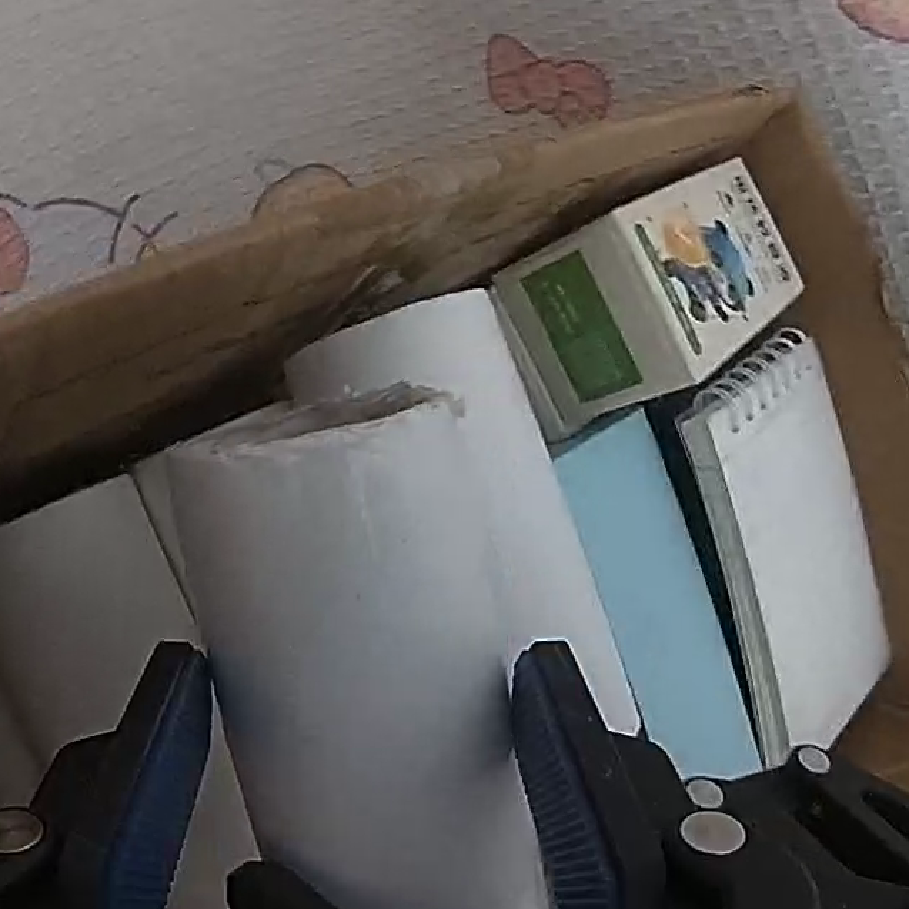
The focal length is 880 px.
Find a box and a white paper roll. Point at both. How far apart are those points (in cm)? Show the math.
Box: pixel (634, 307), depth ~ 21.1 cm
White paper roll: pixel (340, 558), depth ~ 10.9 cm
Difference in the image plane ~ 8.4 cm
Depth difference = 21.1 - 10.9 = 10.2 cm
Distance = sqrt(difference in the image plane**2 + depth difference**2) = sqrt(8.4**2 + 10.2**2) = 13.2 cm
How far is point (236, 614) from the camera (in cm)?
11.6
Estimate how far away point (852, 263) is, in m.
0.250
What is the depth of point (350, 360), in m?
0.163
